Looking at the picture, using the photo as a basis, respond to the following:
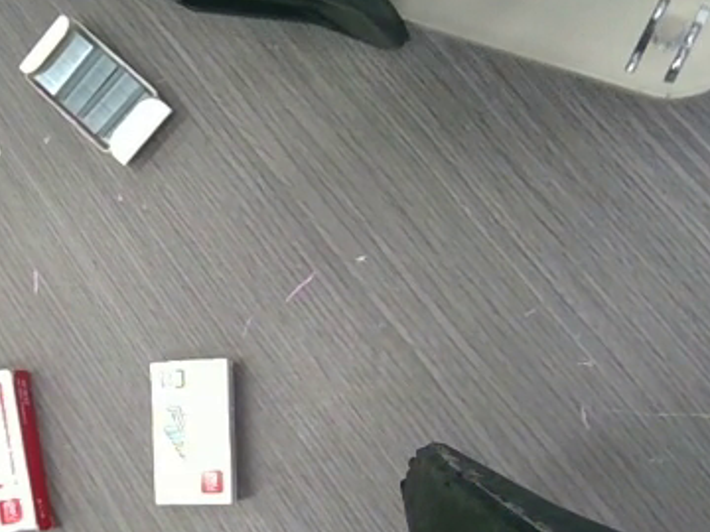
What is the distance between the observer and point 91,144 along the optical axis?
1.165 ft

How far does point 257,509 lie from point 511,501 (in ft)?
0.725

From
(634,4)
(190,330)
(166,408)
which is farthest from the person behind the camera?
(190,330)

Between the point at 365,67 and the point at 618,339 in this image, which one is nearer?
the point at 618,339

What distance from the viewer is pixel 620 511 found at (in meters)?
0.306

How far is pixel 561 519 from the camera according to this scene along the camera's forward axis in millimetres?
109

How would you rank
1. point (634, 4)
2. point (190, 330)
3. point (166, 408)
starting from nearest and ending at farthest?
point (634, 4) < point (166, 408) < point (190, 330)

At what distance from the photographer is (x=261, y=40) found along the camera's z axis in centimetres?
35.3

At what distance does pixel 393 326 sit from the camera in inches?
12.84

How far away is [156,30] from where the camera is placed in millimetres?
360

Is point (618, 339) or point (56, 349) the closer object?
point (618, 339)

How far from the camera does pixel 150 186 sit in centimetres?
34.8

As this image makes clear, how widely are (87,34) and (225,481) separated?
0.631 ft

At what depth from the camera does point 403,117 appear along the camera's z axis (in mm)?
340

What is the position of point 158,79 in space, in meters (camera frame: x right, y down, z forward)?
(-0.082, -0.078, 0.356)

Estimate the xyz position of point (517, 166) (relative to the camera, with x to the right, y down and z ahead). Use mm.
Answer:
(56, -35, 331)

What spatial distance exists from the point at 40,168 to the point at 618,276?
0.231 meters

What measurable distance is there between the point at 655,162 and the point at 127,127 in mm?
193

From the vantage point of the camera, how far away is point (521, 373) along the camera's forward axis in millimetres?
318

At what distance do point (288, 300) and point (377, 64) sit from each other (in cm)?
9.7

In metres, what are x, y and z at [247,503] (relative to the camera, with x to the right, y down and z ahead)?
(-0.041, 0.091, 0.320)
